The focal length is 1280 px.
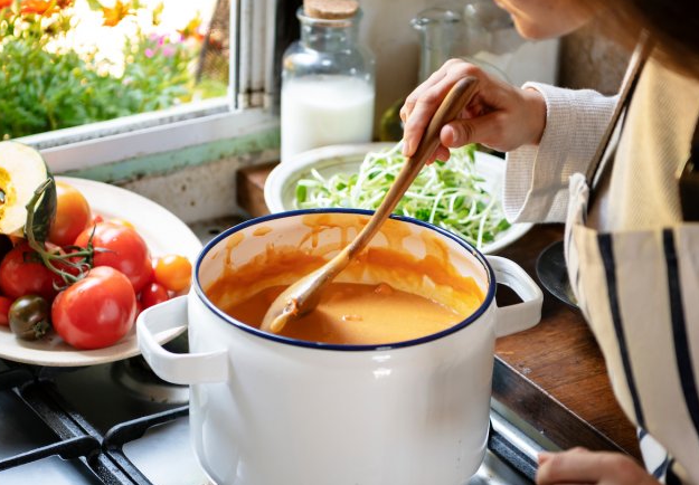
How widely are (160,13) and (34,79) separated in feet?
0.63

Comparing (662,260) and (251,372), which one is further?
(251,372)

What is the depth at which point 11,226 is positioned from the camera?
118 cm

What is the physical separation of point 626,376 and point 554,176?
36 cm

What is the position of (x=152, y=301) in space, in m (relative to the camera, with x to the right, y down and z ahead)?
(-0.19, 0.06, 1.25)

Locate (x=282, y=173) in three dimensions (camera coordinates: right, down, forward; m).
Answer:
(-0.07, -0.08, 1.43)

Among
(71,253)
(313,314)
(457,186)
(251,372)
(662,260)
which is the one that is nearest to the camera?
(662,260)

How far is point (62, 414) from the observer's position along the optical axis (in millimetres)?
1103

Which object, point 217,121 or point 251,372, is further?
point 217,121

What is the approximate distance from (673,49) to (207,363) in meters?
0.38

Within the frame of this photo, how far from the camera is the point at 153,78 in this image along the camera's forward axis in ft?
4.98

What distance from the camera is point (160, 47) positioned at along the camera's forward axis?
61.5 inches

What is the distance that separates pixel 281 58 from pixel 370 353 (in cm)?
73

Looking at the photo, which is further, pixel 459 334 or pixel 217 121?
pixel 217 121

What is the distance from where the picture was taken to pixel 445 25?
1.48m

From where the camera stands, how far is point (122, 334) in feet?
3.84

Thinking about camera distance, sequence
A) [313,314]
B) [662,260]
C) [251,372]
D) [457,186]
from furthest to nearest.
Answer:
[457,186]
[313,314]
[251,372]
[662,260]

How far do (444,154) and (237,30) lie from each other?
19.8 inches

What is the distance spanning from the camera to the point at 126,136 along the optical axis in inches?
55.6

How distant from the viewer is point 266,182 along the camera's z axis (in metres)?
1.42

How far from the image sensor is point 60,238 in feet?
4.10

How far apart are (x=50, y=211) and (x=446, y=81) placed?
412 mm

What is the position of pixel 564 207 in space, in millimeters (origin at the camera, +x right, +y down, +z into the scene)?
(185, -30, 1103)
